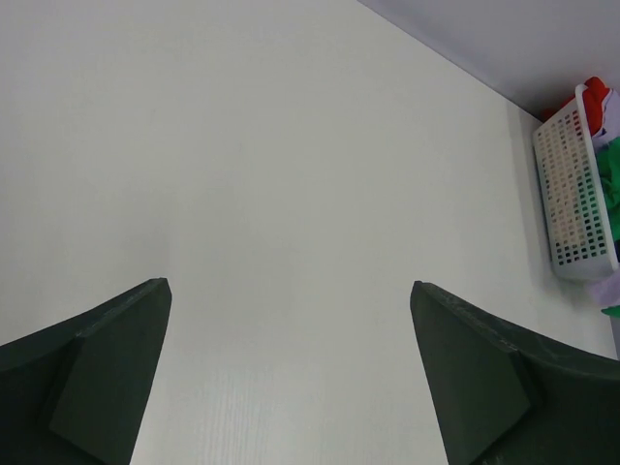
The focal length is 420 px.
| estimated depth of point (27,215) | 29 cm |
| nearest pick (point (366,184), point (526,203)) | Point (366,184) |
| point (212,235) distance from lens | 37 cm |
| point (314,356) distance from viewpoint | 40 cm |
| nearer to lens (point (253,96) / point (536,418)) | Point (536,418) |
